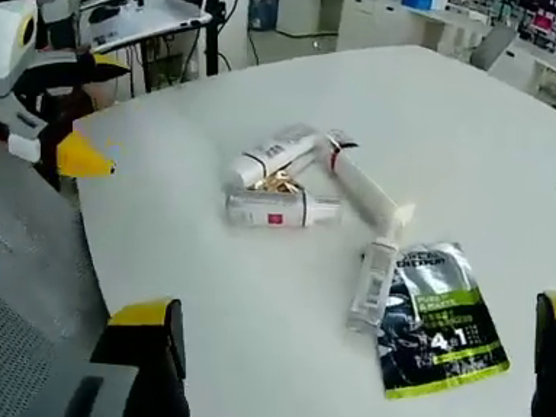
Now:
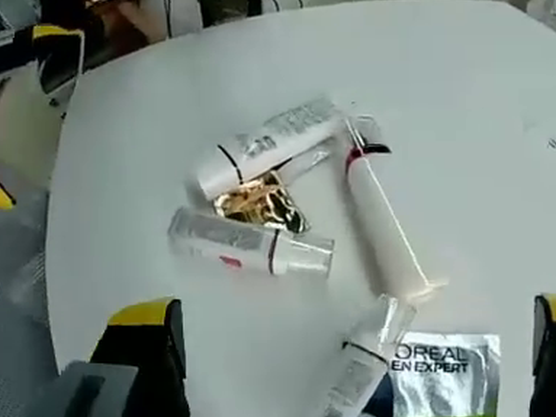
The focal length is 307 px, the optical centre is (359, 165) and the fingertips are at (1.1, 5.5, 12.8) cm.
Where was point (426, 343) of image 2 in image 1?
[414, 251]
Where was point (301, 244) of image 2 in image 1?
[318, 203]
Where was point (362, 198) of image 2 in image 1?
[347, 176]
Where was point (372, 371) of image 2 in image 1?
[390, 255]
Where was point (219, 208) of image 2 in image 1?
[257, 190]
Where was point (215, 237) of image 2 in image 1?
[264, 201]
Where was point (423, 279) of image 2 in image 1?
[399, 204]
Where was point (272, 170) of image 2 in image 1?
[281, 169]
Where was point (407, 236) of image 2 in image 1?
[384, 190]
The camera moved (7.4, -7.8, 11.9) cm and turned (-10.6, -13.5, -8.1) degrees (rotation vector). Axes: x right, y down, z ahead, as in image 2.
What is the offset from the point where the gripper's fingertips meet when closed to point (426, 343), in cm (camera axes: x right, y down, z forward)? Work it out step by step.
In image 1: (414, 251)
Lens distortion: too large to triangulate
Depth by eye ≈ 18.4 cm
Right of the camera ≈ 4.6 cm
Down from the camera ≈ 12.4 cm
Offset = (right, down, depth) - fingertips = (4.6, 12.4, 18.4) - (1.1, 5.5, 12.8) = (3.5, 6.9, 5.6) cm
Between the fingers? no
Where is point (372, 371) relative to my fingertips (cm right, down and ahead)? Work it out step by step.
In image 1: (390, 255)
Lens distortion: too large to triangulate
Depth by eye ≈ 14.5 cm
Right of the camera ≈ 0.7 cm
Down from the camera ≈ 11.7 cm
Offset = (right, down, depth) - fingertips = (0.7, 11.7, 14.5) - (1.1, 5.5, 12.8) = (-0.4, 6.2, 1.7) cm
Between the fingers? no
